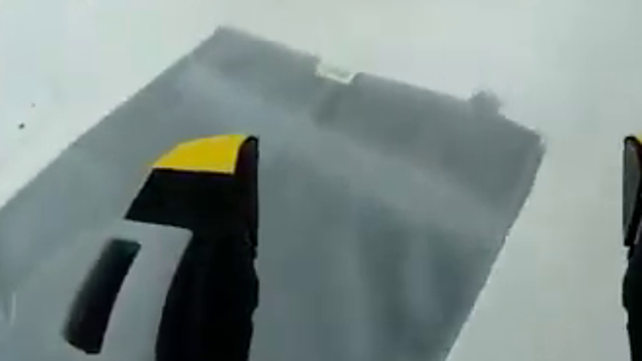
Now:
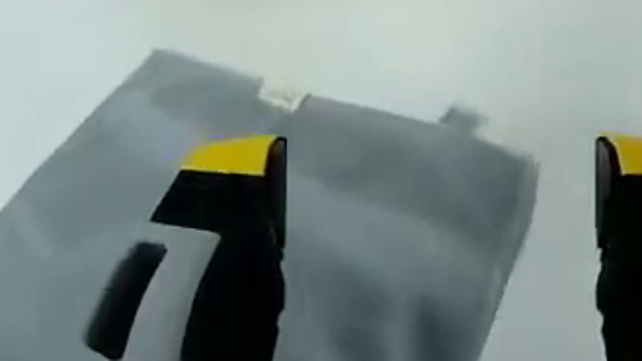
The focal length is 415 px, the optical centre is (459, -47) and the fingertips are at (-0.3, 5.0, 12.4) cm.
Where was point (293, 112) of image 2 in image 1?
[346, 85]
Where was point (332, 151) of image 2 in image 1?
[375, 119]
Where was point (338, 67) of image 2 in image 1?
[385, 52]
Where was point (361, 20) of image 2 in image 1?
[407, 15]
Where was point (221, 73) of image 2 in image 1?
[283, 50]
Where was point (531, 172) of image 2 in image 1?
[538, 146]
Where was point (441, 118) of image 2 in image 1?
[470, 98]
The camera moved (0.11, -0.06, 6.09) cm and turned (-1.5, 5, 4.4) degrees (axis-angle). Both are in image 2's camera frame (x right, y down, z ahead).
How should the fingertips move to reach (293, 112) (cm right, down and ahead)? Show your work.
Same point in image 1: (346, 85)
Lens distortion: too large to triangulate
Estimated depth ~ 25.5 cm
Right of the camera ~ -11.5 cm
Down from the camera ~ 10.9 cm
From the fingertips = (right, down, depth) - fingertips = (-11.5, 10.9, 25.5) - (-0.3, 5.0, 12.4) = (-11.2, 5.9, 13.1) cm
Between the fingers? no
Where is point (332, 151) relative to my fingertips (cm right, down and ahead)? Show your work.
Same point in image 1: (375, 119)
Lens distortion: too large to triangulate
Estimated depth ~ 22.7 cm
Right of the camera ~ -7.9 cm
Down from the camera ~ 12.2 cm
From the fingertips = (right, down, depth) - fingertips = (-7.9, 12.2, 22.7) - (-0.3, 5.0, 12.4) = (-7.6, 7.2, 10.3) cm
Between the fingers? no
